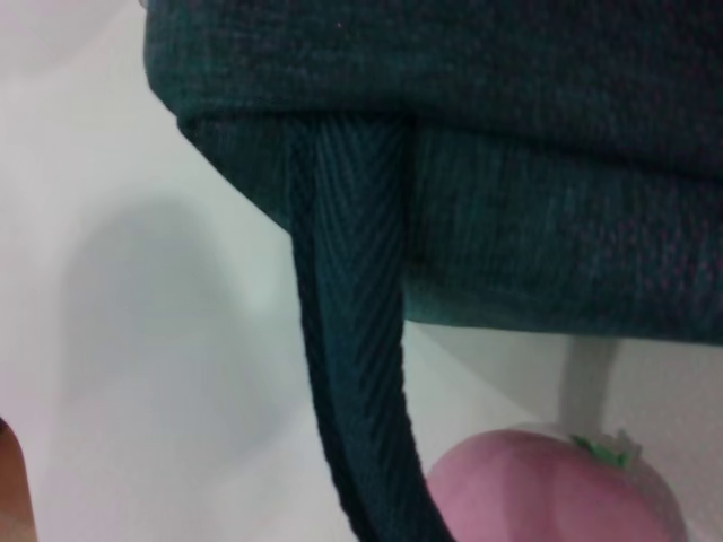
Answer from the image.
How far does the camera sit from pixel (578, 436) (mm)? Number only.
217
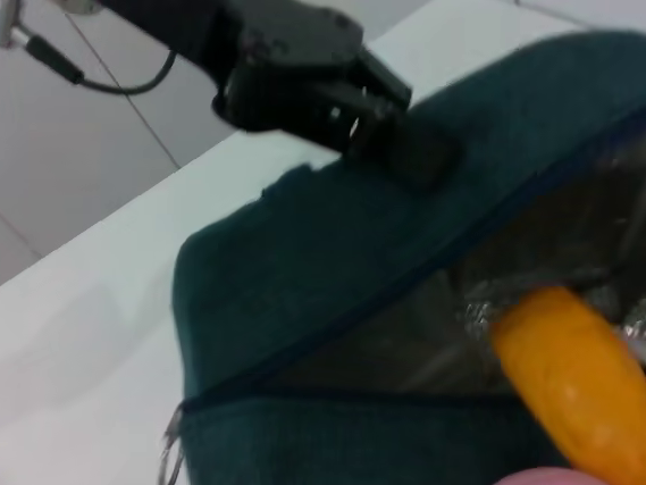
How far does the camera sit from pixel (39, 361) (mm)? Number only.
577
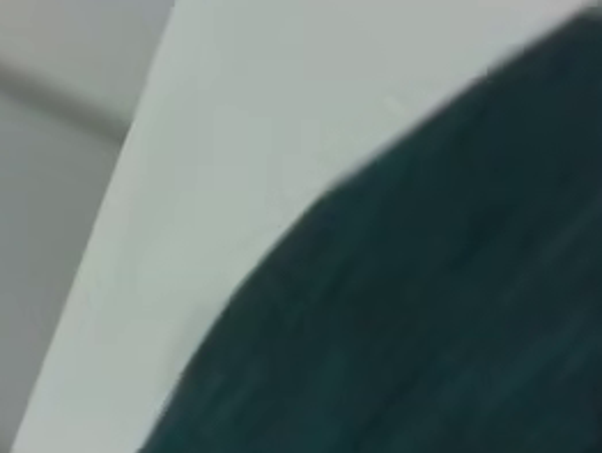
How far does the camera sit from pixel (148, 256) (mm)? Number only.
664
